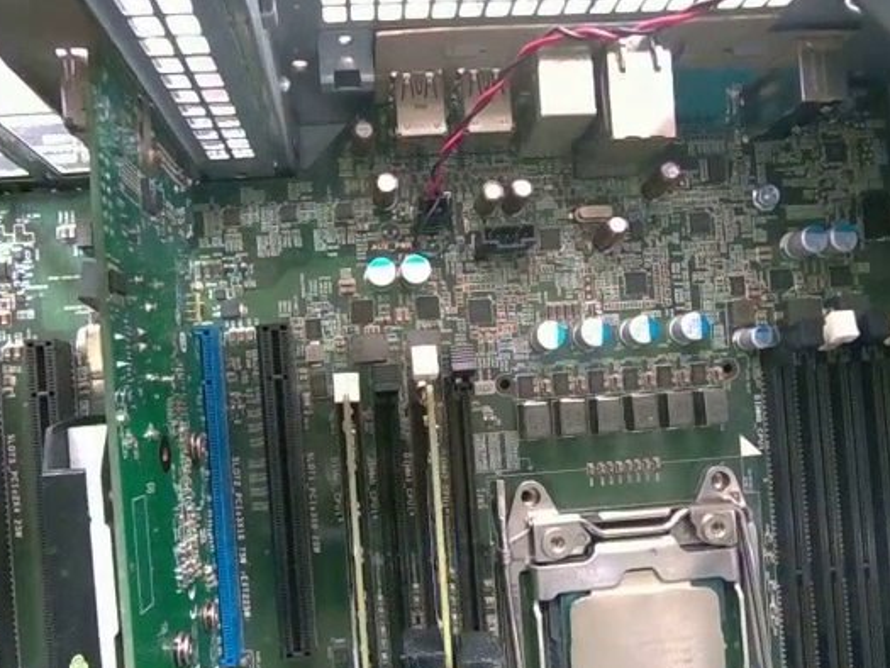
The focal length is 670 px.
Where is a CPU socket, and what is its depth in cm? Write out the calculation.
Location: (646, 631)
Opposite edges: (505, 627), (767, 608)
Size in the image = sqrt((767 - 505)**2 + (627 - 608)**2) = 263 px
Real size ~ 7.7 cm
Depth = focal length * real size / size in the image = 670 * 7.7 / 263 = 19.6 cm
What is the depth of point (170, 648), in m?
0.135
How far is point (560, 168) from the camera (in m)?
0.193
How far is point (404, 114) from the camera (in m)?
0.176
